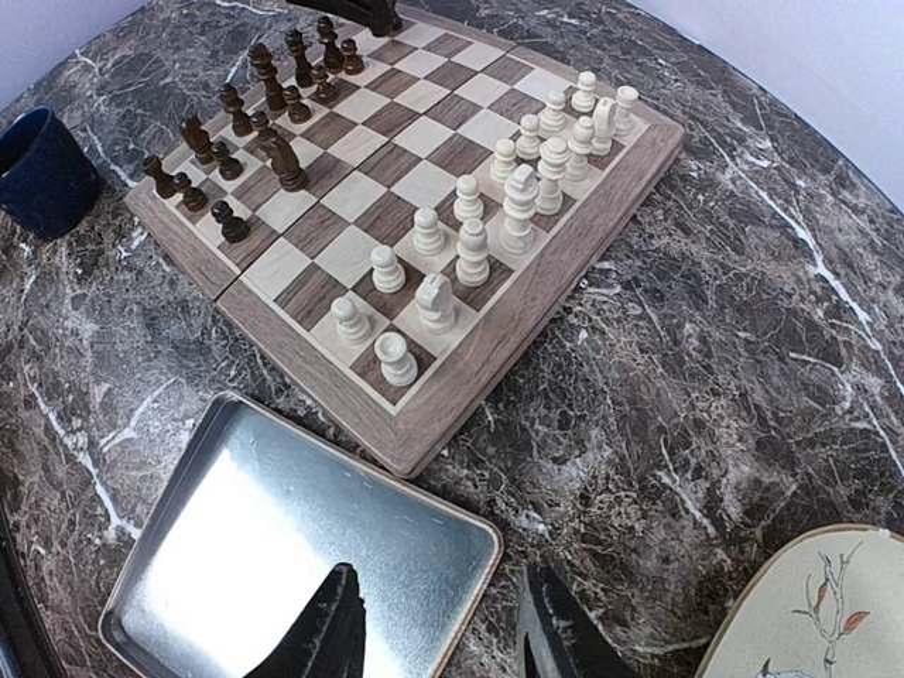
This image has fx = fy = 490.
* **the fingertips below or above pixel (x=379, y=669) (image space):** Above
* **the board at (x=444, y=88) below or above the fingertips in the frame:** Above
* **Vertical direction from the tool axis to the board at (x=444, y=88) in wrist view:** Up
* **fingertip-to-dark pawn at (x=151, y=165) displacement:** Left 0.19 m, up 0.08 m, forward 0.22 m
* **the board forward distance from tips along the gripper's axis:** 0.29 m
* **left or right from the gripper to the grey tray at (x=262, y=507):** Left
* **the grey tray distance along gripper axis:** 0.11 m
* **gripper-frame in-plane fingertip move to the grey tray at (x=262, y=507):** Left 0.09 m, down 0.09 m
